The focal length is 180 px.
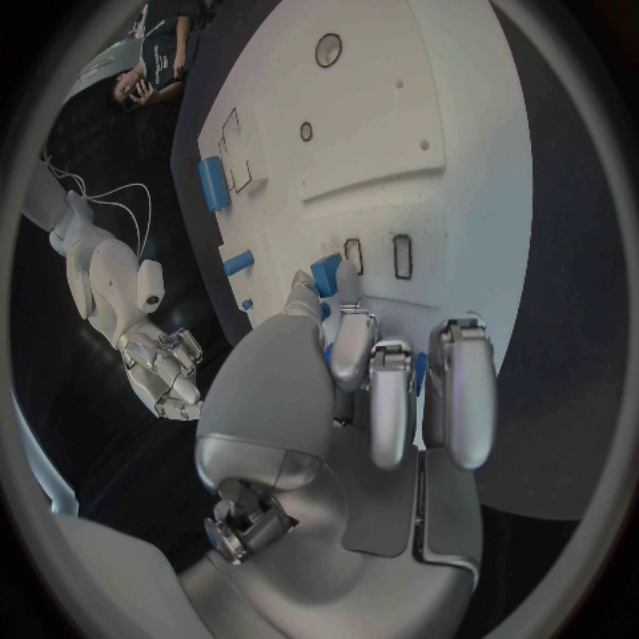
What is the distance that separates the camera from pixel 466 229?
80mm

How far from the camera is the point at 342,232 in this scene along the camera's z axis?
132 mm

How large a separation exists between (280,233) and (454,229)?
0.163m

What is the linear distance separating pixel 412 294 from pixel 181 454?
1.028 m

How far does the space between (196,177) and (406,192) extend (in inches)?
15.62

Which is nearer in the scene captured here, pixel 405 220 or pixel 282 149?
pixel 405 220

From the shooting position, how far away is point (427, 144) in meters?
0.070

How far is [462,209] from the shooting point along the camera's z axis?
77 millimetres

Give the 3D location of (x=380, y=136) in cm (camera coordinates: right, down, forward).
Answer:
(3.4, -8.7, 8.2)

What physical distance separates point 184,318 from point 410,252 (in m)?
1.284

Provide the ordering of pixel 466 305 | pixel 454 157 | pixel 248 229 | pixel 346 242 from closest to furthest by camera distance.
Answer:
pixel 454 157 → pixel 466 305 → pixel 346 242 → pixel 248 229

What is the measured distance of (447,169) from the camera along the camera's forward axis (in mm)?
73

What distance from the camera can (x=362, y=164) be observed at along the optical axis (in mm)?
97

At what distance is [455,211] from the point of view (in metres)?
0.080

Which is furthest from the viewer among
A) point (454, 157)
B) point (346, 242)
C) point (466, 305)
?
point (346, 242)

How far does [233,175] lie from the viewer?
16.5 cm

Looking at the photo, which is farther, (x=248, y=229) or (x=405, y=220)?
(x=248, y=229)

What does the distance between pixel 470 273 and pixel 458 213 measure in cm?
3.1

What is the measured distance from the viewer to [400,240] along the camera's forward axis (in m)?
0.105

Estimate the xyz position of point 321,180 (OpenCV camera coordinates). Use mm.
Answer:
(-1, -84, 120)

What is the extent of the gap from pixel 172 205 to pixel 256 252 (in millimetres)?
902

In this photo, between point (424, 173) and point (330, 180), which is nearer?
point (424, 173)

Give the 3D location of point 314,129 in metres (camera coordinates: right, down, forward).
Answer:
(-0.005, -0.111, 0.103)
